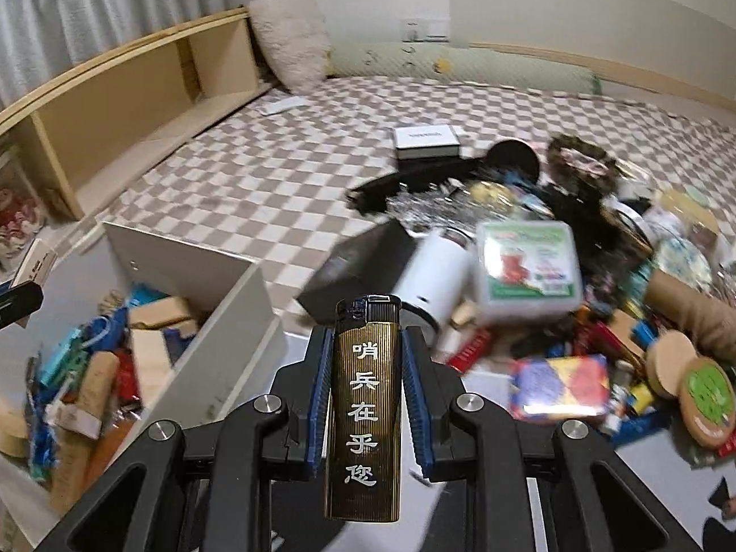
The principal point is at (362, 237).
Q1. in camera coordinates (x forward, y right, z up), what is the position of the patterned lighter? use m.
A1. [0.098, 0.000, -0.050]

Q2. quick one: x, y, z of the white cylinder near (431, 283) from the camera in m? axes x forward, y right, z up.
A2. [0.328, 0.062, -0.034]

